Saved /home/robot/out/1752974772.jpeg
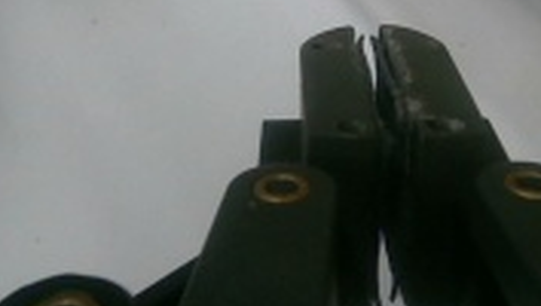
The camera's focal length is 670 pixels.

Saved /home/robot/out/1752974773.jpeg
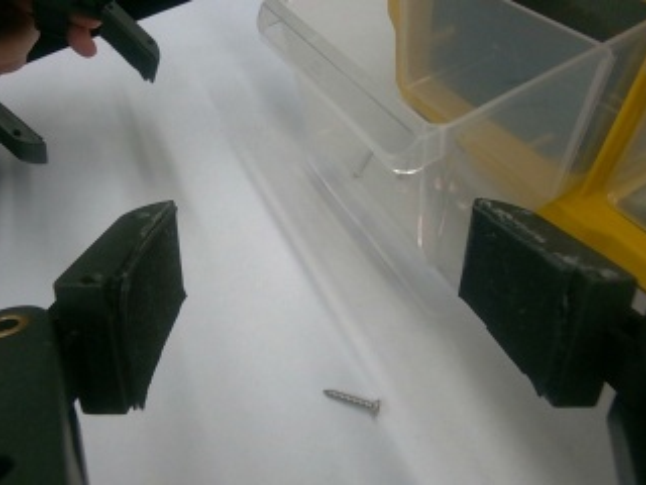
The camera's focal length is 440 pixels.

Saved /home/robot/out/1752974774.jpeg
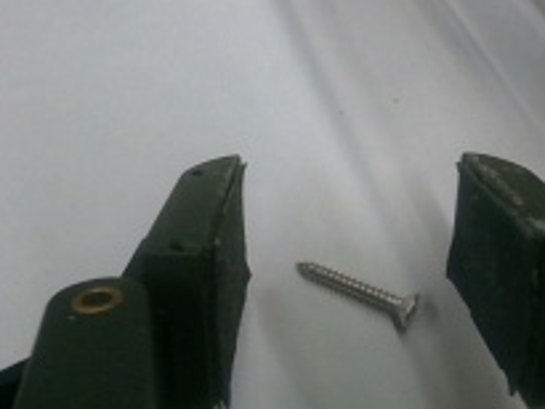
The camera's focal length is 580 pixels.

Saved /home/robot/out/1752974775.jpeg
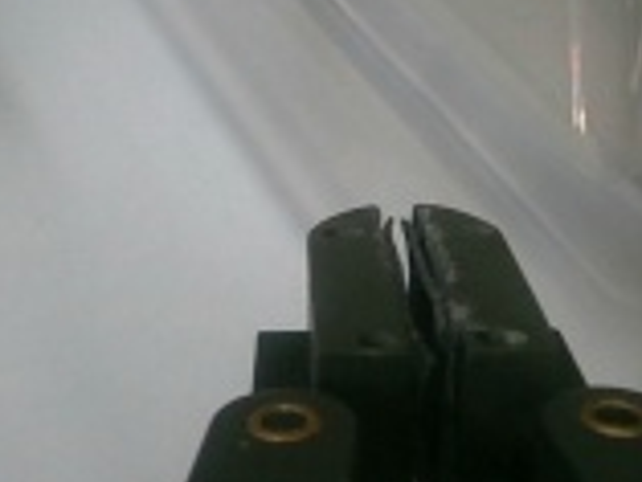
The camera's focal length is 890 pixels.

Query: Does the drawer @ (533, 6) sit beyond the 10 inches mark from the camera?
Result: No
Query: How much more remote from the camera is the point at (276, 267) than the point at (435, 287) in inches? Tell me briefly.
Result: 3.4 inches.
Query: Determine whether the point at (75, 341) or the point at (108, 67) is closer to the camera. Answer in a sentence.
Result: The nearer one is the point at (75, 341).
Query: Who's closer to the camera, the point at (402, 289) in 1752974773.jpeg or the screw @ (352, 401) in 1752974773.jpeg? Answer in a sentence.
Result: The screw @ (352, 401) in 1752974773.jpeg is closer to the camera.
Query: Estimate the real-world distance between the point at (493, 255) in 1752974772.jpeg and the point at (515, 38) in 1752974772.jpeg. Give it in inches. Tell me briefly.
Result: Around 4.3 inches, point to point.
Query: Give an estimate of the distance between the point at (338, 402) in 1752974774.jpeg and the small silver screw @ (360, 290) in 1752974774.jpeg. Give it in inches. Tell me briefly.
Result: About 0.8 inches.
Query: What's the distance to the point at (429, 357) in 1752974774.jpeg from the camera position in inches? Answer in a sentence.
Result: The camera is 4.1 inches from the point at (429, 357) in 1752974774.jpeg.
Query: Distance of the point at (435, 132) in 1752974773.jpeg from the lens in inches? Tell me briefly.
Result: 5.0 inches from the camera.
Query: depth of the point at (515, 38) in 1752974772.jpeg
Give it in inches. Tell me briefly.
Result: Roughly 6.4 inches from the viewpoint.
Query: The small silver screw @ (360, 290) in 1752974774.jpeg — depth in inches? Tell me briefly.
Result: About 4.3 inches from the camera.
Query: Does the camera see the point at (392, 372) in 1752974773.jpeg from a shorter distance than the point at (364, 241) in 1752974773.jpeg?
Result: Yes
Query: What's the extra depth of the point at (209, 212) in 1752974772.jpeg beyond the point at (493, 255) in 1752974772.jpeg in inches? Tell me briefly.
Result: Close to 4.5 inches.
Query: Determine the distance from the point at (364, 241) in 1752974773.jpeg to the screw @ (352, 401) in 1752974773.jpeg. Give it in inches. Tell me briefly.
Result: Roughly 3.3 inches in a straight line.
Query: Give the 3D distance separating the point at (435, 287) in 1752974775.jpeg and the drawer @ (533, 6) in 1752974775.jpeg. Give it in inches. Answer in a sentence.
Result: They're about 4.7 inches apart.
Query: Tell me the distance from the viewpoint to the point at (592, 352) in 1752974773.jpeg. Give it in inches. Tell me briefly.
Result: About 3.0 inches from the camera.
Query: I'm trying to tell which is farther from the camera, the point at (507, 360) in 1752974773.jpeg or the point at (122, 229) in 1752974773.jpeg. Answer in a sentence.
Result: The point at (507, 360) in 1752974773.jpeg is the farther one.
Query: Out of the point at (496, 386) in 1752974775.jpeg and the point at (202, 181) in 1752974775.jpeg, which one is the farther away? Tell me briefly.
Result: The point at (202, 181) in 1752974775.jpeg.
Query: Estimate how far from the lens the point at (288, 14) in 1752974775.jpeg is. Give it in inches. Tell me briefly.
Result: About 8.4 inches from the camera.
